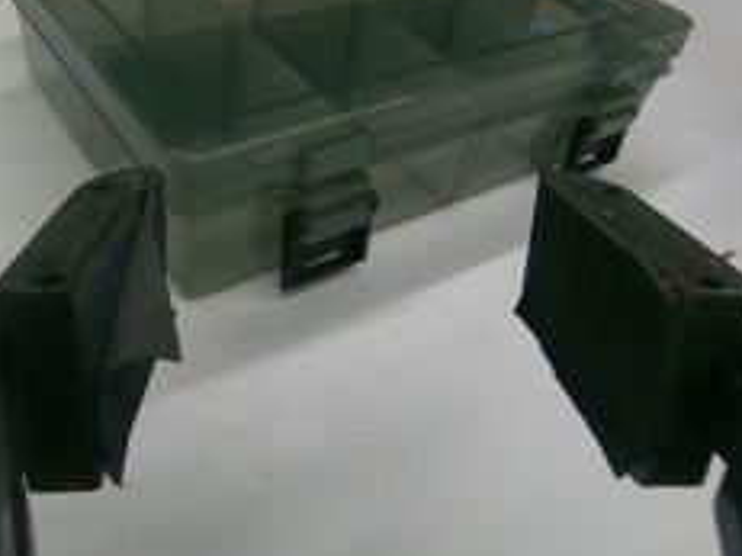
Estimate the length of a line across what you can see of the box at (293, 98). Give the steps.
True span ≈ 20.5 cm
Endpoints: (63, 117), (665, 70)
Apparent span = √((665 - 63)² + (117 - 70)²) = 604 px
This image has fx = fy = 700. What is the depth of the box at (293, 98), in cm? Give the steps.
Distance = focal length · true span / apparent span = 700 · 20.5 / 604 = 23.8 cm
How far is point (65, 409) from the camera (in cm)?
7.9
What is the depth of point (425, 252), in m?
0.21
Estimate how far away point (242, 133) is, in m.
0.16
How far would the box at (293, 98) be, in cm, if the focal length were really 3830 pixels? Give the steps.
Distance = focal length · true span / apparent span = 3830 · 20.5 / 604 = 130.0 cm
